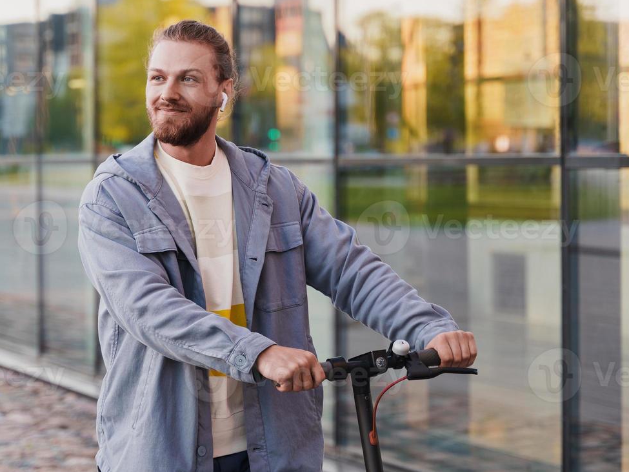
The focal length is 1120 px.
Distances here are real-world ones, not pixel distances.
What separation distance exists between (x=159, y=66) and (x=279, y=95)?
185 inches

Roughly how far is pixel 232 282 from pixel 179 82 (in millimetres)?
490

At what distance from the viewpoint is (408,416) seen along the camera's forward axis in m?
6.78

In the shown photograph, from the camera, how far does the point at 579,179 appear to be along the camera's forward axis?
5.35 metres

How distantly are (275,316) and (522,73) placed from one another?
11.5 ft

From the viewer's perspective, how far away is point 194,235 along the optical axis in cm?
267

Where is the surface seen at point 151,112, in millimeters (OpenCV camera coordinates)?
(-385, -292, 2653)

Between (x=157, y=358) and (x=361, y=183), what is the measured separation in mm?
4255

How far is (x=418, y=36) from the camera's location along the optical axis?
21.2ft

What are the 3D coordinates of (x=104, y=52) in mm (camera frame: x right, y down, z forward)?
(-1746, -1527, 9306)

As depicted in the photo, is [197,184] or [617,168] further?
[617,168]

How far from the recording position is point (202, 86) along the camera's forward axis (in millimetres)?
2630

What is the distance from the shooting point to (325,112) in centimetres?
693

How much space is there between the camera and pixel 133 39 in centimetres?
907

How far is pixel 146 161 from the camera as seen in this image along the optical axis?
268 cm

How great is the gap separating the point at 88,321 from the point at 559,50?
18.0 feet

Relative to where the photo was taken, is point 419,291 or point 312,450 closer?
point 312,450

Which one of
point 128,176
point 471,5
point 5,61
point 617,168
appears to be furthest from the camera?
point 5,61

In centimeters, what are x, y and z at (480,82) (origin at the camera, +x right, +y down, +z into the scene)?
(90, -84, 619)

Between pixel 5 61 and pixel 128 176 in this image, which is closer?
pixel 128 176

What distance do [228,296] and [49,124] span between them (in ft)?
25.3

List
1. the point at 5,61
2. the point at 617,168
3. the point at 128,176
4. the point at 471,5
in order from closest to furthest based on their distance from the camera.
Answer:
the point at 128,176 < the point at 617,168 < the point at 471,5 < the point at 5,61

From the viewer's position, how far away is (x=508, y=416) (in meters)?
6.23
